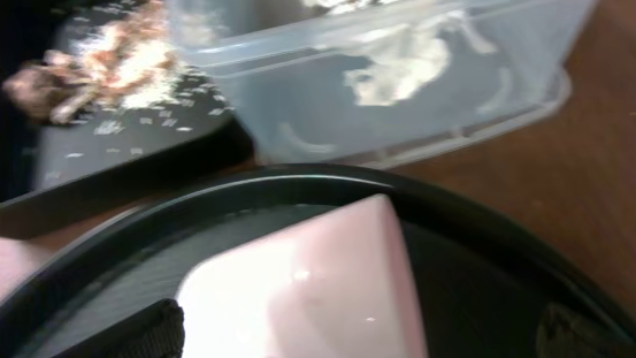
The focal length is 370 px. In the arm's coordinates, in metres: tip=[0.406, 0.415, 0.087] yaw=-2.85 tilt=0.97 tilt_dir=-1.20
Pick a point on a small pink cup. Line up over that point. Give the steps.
Small pink cup: pixel (304, 311)
Where the gripper would land: (371, 341)
Error right in the image ≈ -0.023 m
Error up in the image ≈ 0.009 m
Image right, in the arm's axes = (cos(yaw), sin(yaw)) = (cos(-2.85), sin(-2.85)) = (-0.958, -0.287)
Image up, in the arm's axes = (-sin(yaw), cos(yaw)) = (0.287, -0.958)
Move = error right × image right + error up × image up = -0.023 × (-0.958, -0.287) + 0.009 × (0.287, -0.958) = (0.025, -0.002) m
Target = tip + move = (0.406, 0.415) + (0.025, -0.002) = (0.431, 0.413) m
Length of the move = √(0.025² + (-0.002)²) = 0.025 m
Lined up before the move (within 0.02 m)? 0.025 ≥ 0.02, so no
